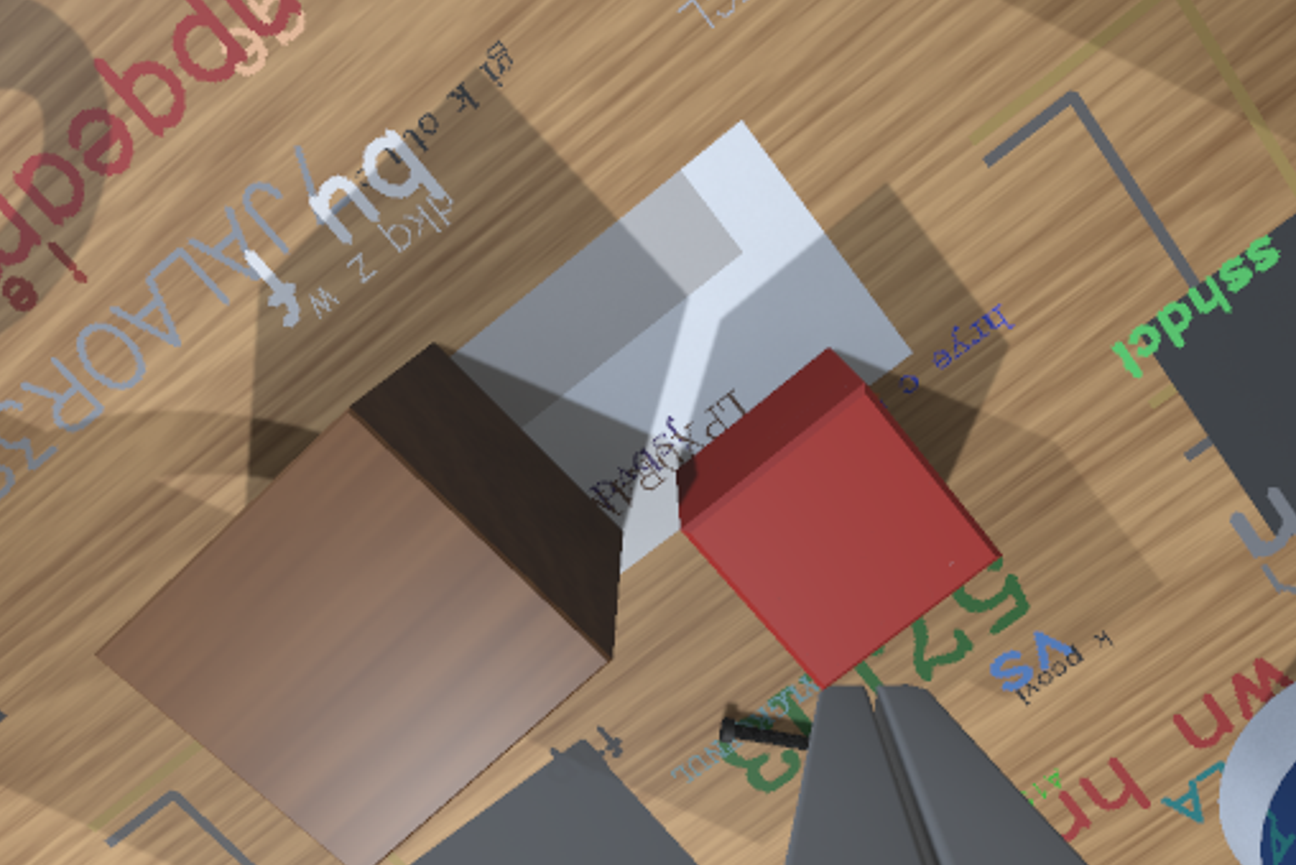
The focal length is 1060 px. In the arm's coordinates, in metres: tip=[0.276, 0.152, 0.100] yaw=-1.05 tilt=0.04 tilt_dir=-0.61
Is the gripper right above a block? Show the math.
Block: at (827, 519)
Going straight down, the gripper lands at: (793, 516)
Gap right in the image ~ 0.005 m
Gap up in the image ~ -0.001 m
Image right, in the arm's axes = (cos(yaw), sin(yaw)) = (cos(-1.05), sin(-1.05)) = (0.498, -0.867)
Image up, in the arm's axes = (-sin(yaw), cos(yaw)) = (0.867, 0.498)
Move = gap right * image right + gap up * image up = 0.005 * (0.498, -0.867) + (-0.001) * (0.867, 0.498) = (0.002, -0.005) m
Target = tip + move = (0.276, 0.152) + (0.002, -0.005) = (0.278, 0.147) m
Length of the move = sqrt(0.002**2 + (-0.005)**2) = 0.005 m
Lined up (within 0.02 m)? 0.005 < 0.02, so yes
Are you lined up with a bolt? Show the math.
Bolt: at (761, 736)
Going straight down, the gripper lands at: (793, 516)
Gap right in the image ~ -0.001 m
Gap up in the image ~ -0.054 m
Image right, in the arm's axes = (cos(yaw), sin(yaw)) = (cos(-1.05), sin(-1.05)) = (0.498, -0.867)
Image up, in the arm's axes = (-sin(yaw), cos(yaw)) = (0.867, 0.498)
Move = gap right * image right + gap up * image up = -0.001 * (0.498, -0.867) + (-0.054) * (0.867, 0.498) = (-0.047, -0.026) m
Target = tip + move = (0.276, 0.152) + (-0.047, -0.026) = (0.229, 0.126) m
Length of the move = sqrt((-0.047)**2 + (-0.026)**2) = 0.054 m
Lined up (within 0.02 m)? 0.054 >= 0.02, so no
